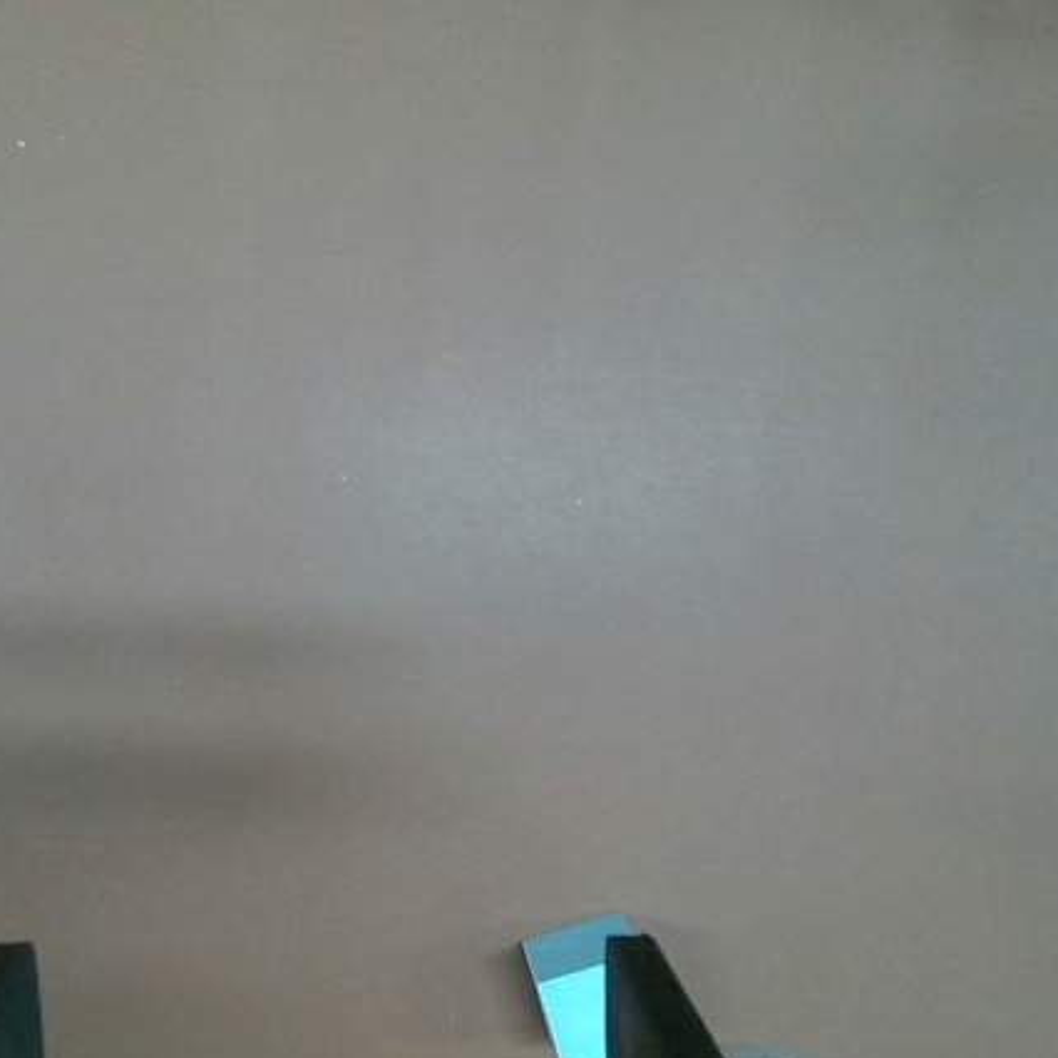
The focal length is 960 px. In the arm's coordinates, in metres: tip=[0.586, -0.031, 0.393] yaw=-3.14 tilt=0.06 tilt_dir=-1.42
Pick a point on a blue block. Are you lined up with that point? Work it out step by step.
Blue block: pixel (562, 957)
Where the gripper would land: (369, 664)
Error right in the picture: about 0.107 m
Error up in the picture: about -0.164 m
Picture right, in the arm's axes = (cos(yaw), sin(yaw)) = (cos(-3.14), sin(-3.14)) = (-1.000, -0.002)
Picture up, in the arm's axes = (-sin(yaw), cos(yaw)) = (0.002, -1.000)
Move = error right * picture right + error up * picture up = 0.107 * (-1.000, -0.002) + (-0.164) * (0.002, -1.000) = (-0.107, 0.164) m
Goal = tip + move = (0.586, -0.031) + (-0.107, 0.164) = (0.479, 0.133) m
Length of the move = sqrt((-0.107)^2 + 0.164^2) = 0.196 m
Lined up (within 0.02 m)? 0.196 >= 0.02, so no
